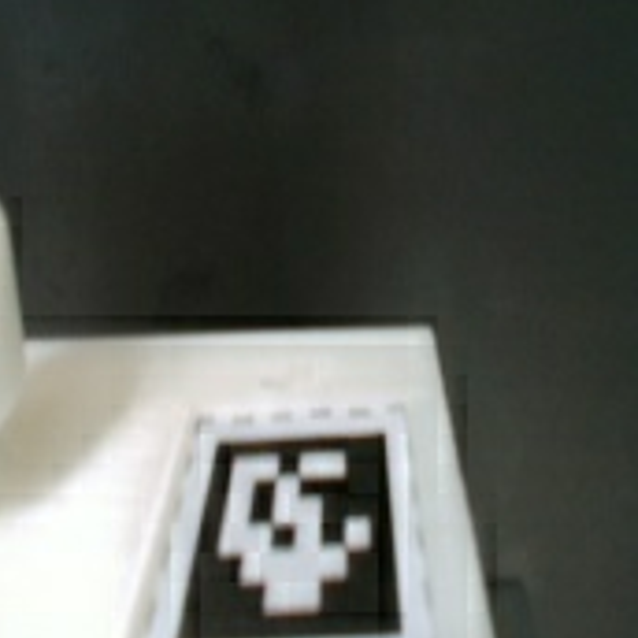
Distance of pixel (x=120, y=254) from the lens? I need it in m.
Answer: ~0.144 m
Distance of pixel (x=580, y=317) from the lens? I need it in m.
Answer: ~0.144 m
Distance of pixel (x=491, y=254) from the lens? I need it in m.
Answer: ~0.141 m
